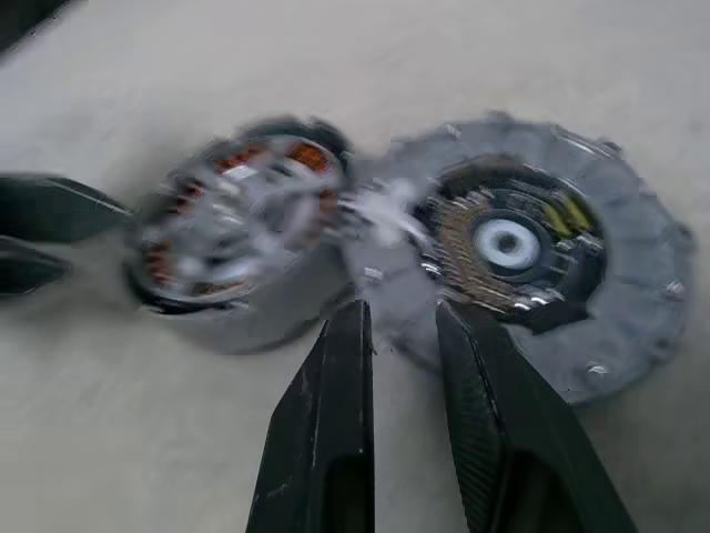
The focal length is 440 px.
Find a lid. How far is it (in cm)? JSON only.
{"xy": [523, 249], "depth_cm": 11.7}
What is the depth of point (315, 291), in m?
0.134
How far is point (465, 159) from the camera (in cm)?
12.9
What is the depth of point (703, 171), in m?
0.133
